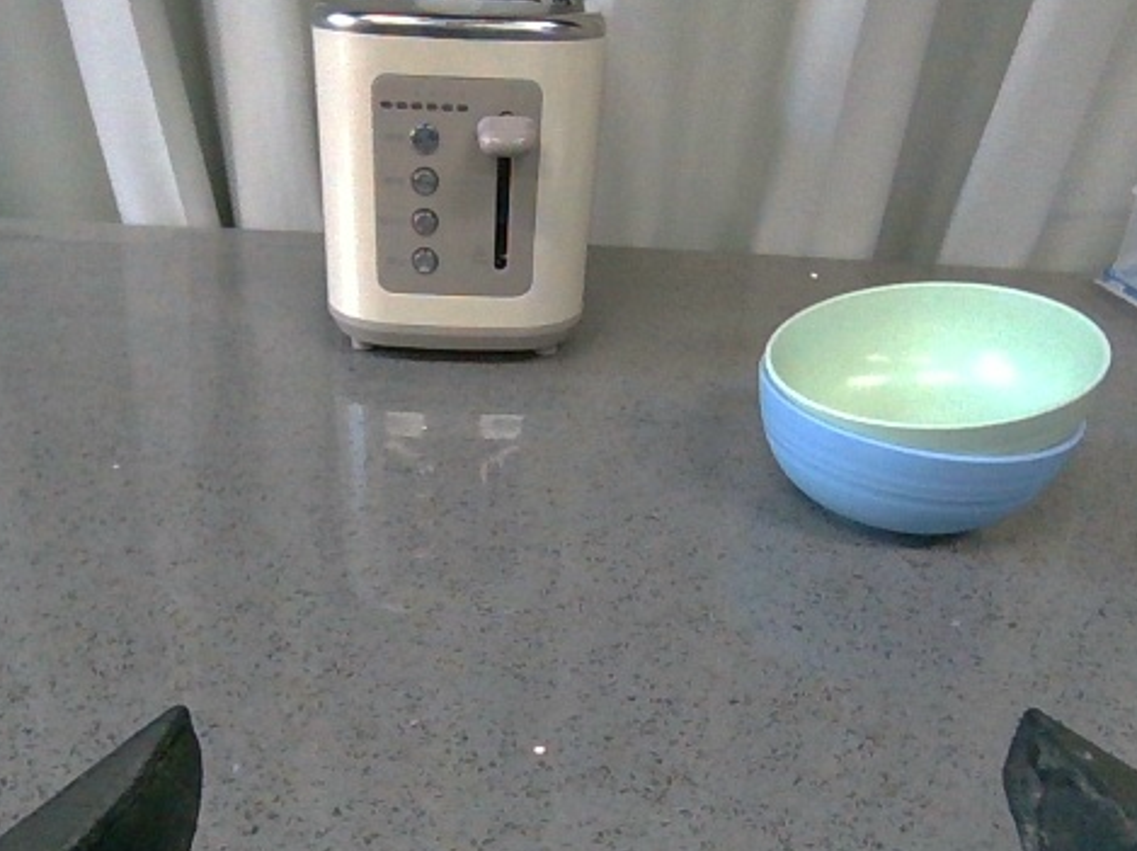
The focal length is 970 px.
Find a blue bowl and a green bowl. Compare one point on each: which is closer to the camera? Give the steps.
Blue bowl: at (878, 483), depth ≈ 38.2 cm
Green bowl: at (927, 367), depth ≈ 46.5 cm
Comparison: 38.2 < 46.5
Closer to the camera: blue bowl
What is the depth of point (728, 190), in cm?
76.4
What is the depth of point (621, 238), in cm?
77.2
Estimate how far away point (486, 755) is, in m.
0.30
